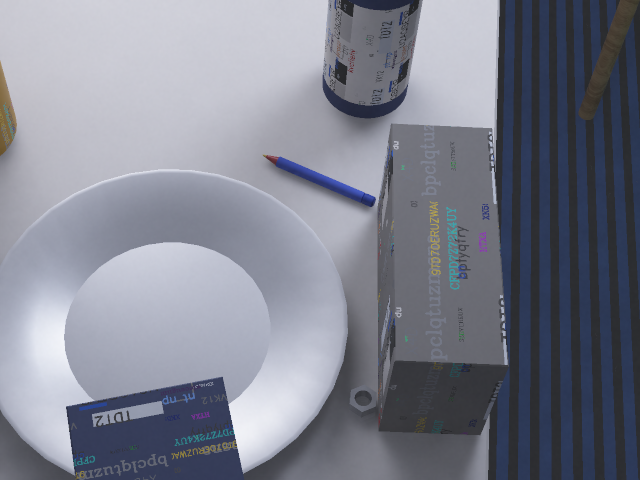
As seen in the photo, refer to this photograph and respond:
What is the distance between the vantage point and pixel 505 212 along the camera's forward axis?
1934 millimetres

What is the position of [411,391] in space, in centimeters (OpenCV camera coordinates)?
(5.2, 8.6, 67.3)

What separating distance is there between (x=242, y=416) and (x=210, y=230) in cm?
13.5

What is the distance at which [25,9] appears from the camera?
89.1cm

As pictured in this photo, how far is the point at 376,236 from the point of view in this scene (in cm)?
79.9

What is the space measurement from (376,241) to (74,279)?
7.90 inches

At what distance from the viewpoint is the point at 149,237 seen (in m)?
0.783

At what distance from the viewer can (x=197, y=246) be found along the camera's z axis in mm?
783

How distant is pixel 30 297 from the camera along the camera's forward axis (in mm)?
747

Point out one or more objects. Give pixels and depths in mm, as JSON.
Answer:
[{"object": "plate", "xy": [170, 308], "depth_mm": 757}, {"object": "nut", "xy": [366, 393], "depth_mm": 731}]

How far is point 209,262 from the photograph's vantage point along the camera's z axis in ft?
2.548

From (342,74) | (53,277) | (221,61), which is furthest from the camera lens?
(221,61)

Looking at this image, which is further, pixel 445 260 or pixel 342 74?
pixel 342 74

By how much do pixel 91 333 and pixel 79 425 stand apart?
24.2cm

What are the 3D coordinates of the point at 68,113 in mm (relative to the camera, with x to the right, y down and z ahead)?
(-179, -90, 841)

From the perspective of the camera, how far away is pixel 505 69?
2096 mm

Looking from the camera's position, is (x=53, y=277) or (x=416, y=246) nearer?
(x=416, y=246)

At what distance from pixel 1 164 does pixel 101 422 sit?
1.168ft
